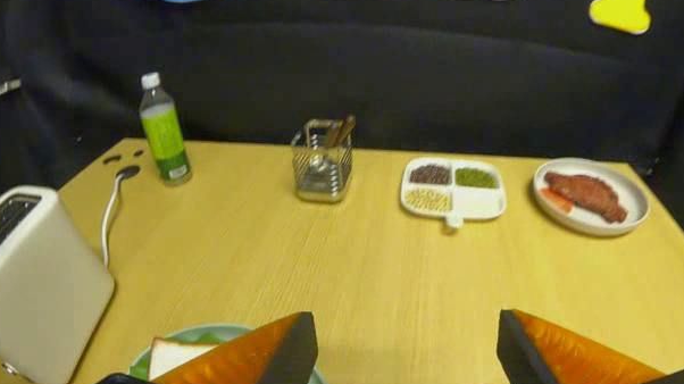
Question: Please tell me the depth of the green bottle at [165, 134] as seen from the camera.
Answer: Maybe 23.2 in.

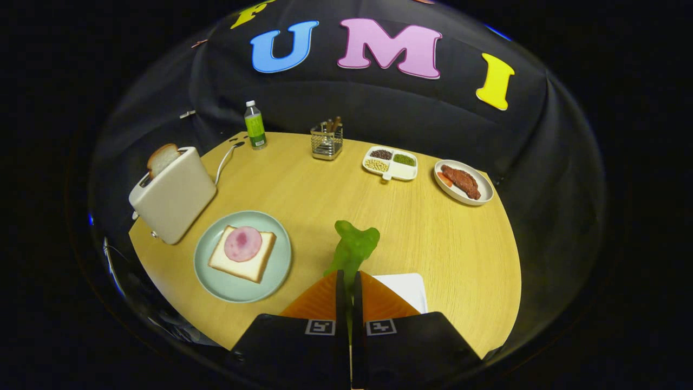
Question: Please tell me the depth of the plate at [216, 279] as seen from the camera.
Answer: Maybe 8.4 in.

